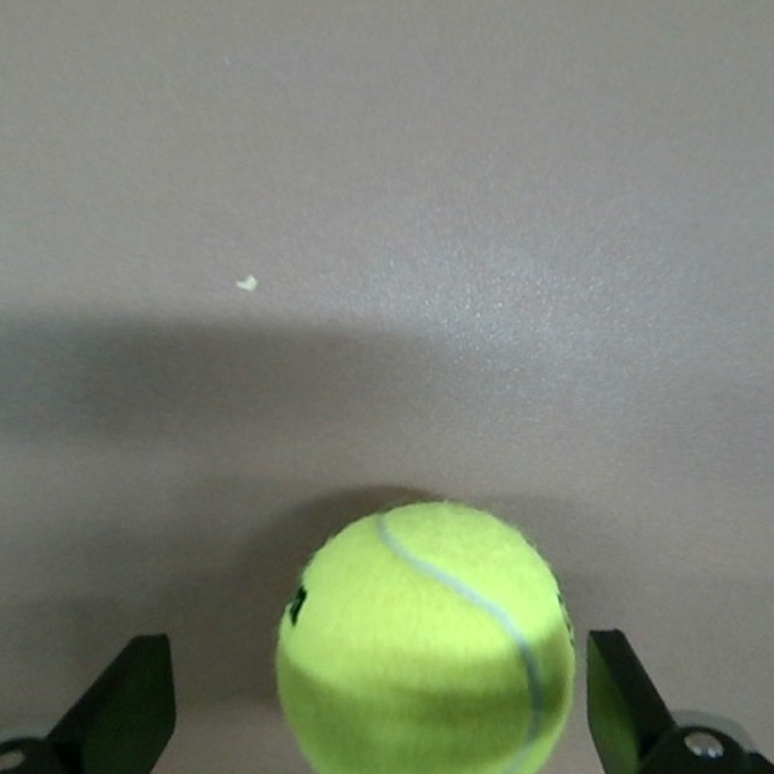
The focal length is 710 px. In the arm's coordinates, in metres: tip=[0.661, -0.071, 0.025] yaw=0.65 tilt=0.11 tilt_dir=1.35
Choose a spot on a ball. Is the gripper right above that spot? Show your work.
Ball: at (428, 659)
Where the gripper would land: (381, 650)
Offset right in the image ≈ 0.008 m
Offset up in the image ≈ 0.012 m
Image right, in the arm's axes = (cos(yaw), sin(yaw)) = (cos(0.65), sin(0.65)) = (0.796, 0.605)
Image up, in the arm's axes = (-sin(yaw), cos(yaw)) = (-0.605, 0.796)
Move = offset right · image right + offset up · image up = 0.008 · (0.796, 0.605) + 0.012 · (-0.605, 0.796) = (-0.001, 0.014) m
Goal = tip + move = (0.661, -0.071) + (-0.001, 0.014) = (0.660, -0.057) m
Length of the move = √((-0.001)² + 0.014²) = 0.014 m
Lined up (within 0.02 m)? 0.014 < 0.02, so yes
